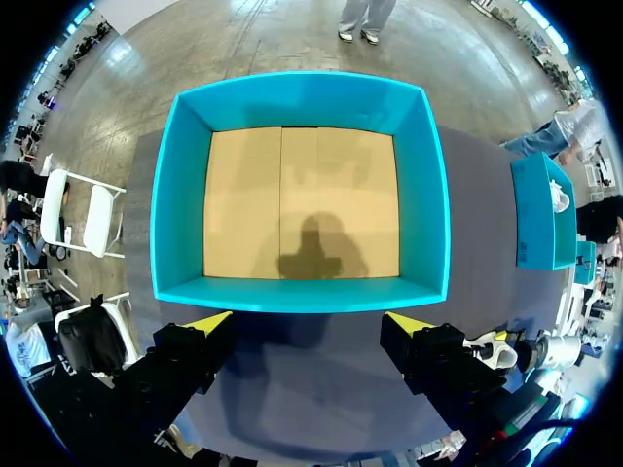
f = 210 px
Operator: Estimate how far from the lens the spot at pixel (195, 310) is.
A. 158 mm
B. 343 mm
C. 107 mm
D. 233 mm
Robot: B.
Operator: Estimate how far from the lens the spot at pixel (188, 121) is.
A. 137 mm
B. 249 mm
C. 75 mm
Robot: B.
Operator: Estimate how far from the lens the spot at pixel (311, 65) is.
A. 1112 mm
B. 2588 mm
C. 1696 mm
Robot: A.
Operator: Estimate how far from the lens the spot at pixel (457, 303) is.
A. 161 mm
B. 75 mm
C. 348 mm
Robot: C.
Operator: Estimate how far from the lens the spot at pixel (425, 271) is.
A. 118 mm
B. 1150 mm
C. 253 mm
D. 539 mm
Robot: C.
Operator: Estimate how far from the lens the spot at pixel (386, 99) is.
A. 243 mm
B. 129 mm
Robot: A.
